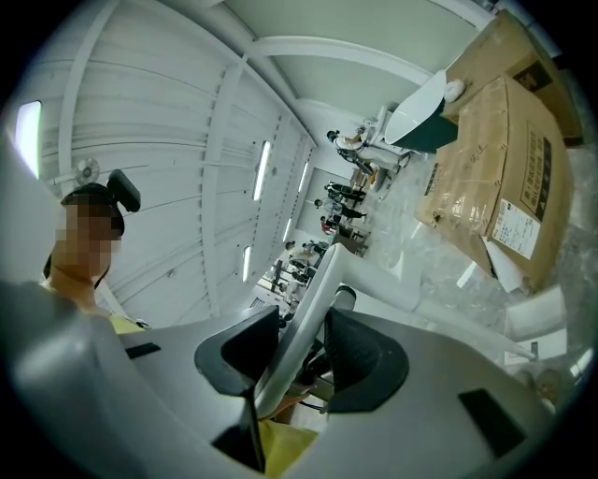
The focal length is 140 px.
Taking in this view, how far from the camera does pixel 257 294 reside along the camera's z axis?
24.314ft

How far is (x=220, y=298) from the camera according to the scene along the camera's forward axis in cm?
340.8

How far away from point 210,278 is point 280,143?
3448mm

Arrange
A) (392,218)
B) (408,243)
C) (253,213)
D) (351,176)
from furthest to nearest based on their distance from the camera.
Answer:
(351,176)
(253,213)
(392,218)
(408,243)

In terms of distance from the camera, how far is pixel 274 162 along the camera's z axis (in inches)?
127.47

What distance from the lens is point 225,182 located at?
223.2 cm

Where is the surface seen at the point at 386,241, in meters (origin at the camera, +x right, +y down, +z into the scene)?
(1.371, 0.046, 2.040)

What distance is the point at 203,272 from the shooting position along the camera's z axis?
249.9cm

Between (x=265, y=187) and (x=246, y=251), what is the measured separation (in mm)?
1716

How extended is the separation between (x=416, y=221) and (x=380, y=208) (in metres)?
1.558

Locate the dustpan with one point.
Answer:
[425, 120]

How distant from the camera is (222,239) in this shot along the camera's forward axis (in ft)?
9.045

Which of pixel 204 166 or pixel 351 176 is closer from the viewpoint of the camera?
pixel 204 166

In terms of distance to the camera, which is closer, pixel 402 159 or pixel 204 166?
pixel 204 166

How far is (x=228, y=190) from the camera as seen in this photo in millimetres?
2374

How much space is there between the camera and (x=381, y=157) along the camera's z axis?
2204 mm

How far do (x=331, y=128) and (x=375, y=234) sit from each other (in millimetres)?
3082

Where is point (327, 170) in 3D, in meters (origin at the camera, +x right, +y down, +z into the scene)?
(1.171, -2.875, 5.581)
